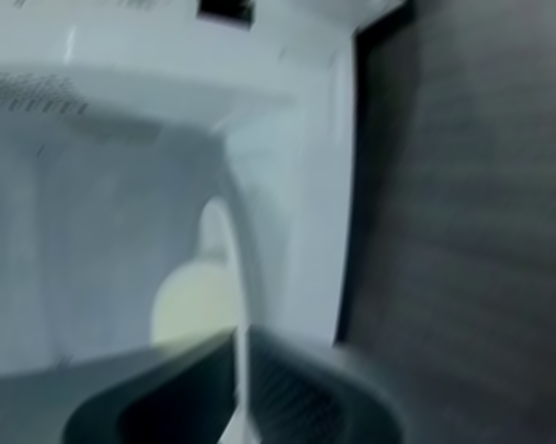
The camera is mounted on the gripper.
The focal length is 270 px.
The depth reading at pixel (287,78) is 10 centimetres.
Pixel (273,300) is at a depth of 13 centimetres.
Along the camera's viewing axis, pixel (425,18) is 10 centimetres out.
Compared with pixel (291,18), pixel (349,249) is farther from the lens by 4 centimetres.
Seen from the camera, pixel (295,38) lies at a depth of 10 centimetres.
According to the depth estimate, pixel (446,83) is 9 centimetres from the camera.
